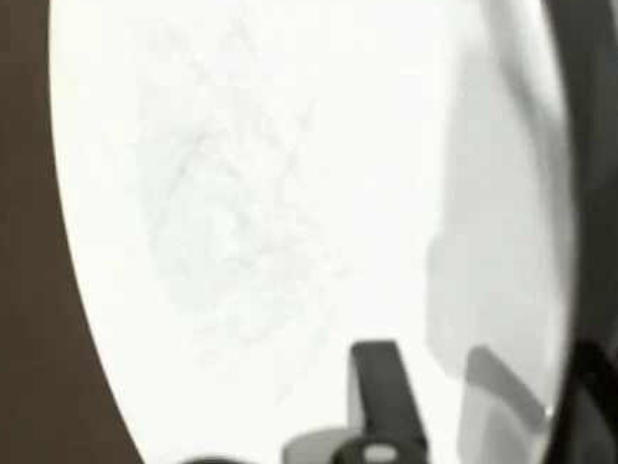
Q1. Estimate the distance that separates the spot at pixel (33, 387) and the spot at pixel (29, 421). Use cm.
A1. Estimated: 2.2 centimeters.

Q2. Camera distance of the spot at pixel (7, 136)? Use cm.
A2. Approximately 41.5 centimeters.

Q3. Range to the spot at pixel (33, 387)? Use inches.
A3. Looks like 17.7 inches.

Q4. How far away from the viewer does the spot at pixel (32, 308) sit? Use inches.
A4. About 16.9 inches.

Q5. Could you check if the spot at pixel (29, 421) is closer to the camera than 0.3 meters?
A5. no

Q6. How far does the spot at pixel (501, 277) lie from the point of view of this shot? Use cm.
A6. Around 17.7 centimeters.

